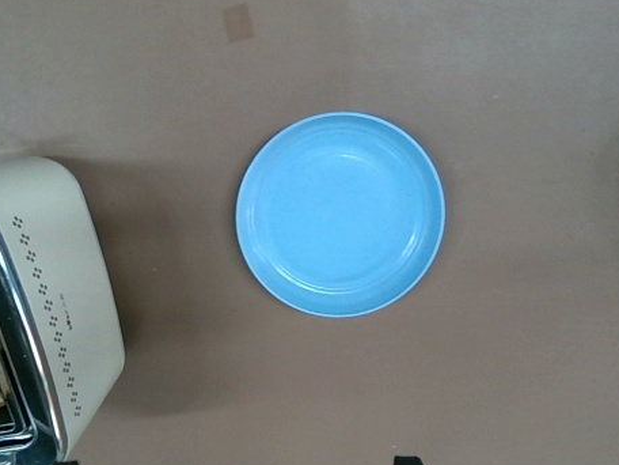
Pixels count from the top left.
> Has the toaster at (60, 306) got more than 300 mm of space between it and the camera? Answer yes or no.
yes
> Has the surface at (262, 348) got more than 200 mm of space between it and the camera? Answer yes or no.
yes
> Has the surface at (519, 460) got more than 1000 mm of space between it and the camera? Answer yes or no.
no
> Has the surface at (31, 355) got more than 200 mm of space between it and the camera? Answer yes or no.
yes
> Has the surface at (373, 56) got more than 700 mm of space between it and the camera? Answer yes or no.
no
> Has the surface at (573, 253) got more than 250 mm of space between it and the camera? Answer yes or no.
yes
